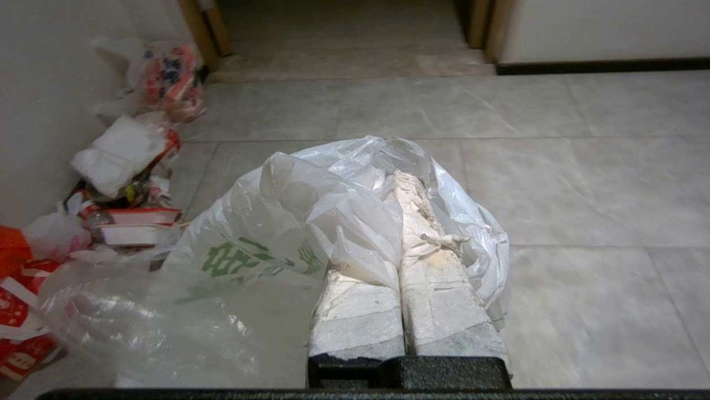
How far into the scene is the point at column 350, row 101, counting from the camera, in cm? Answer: It's 138.0 centimetres away.
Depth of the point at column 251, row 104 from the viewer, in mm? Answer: Approximately 1421 millimetres.
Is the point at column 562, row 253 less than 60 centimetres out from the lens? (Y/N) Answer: N.
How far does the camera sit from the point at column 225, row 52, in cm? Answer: Roughly 165.9 centimetres.
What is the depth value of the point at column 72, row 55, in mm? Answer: About 1119 millimetres.
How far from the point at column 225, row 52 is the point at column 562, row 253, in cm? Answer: Around 154.6 centimetres, point to point.
